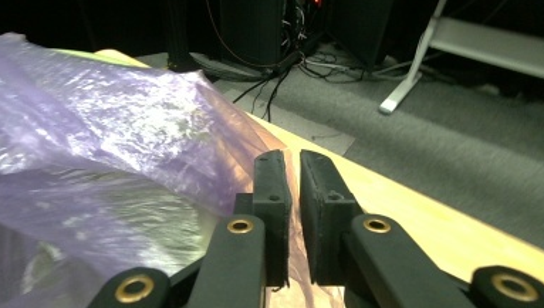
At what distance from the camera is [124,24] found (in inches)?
55.31

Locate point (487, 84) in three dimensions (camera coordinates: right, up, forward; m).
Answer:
(1.239, 0.400, 1.795)

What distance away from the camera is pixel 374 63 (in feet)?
5.36

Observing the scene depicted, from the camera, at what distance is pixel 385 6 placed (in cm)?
144.7

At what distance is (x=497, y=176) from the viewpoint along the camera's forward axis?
52.26 inches

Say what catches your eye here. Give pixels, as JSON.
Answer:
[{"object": "film", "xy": [105, 124]}]

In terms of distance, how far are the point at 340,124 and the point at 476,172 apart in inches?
24.30

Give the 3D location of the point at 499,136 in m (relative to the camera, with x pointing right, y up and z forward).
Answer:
(1.102, 0.083, 1.519)

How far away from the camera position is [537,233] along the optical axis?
1.14 metres

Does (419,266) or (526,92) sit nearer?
(419,266)

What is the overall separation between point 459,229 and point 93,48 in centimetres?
155.4

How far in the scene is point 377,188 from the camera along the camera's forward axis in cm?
37.1

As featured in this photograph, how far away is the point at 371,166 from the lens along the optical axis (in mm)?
1337

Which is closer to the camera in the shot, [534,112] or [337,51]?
[534,112]

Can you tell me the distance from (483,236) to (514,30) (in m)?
1.71

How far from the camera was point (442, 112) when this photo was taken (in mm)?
1644

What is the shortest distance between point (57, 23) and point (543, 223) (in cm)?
204.0

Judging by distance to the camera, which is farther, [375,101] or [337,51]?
[337,51]
